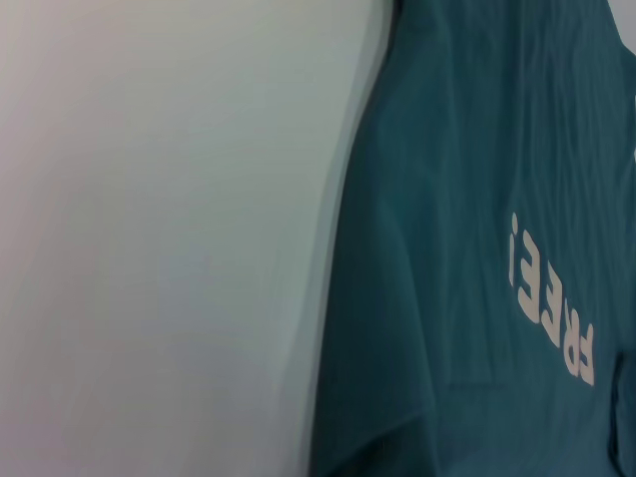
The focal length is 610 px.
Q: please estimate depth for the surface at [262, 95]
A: around 19.9 centimetres
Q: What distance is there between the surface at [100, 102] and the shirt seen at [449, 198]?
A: around 18.1 centimetres
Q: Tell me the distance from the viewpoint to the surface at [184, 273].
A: around 16.1 centimetres
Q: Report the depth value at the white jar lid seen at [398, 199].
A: I'd need a view that shows the white jar lid, and this one doesn't.
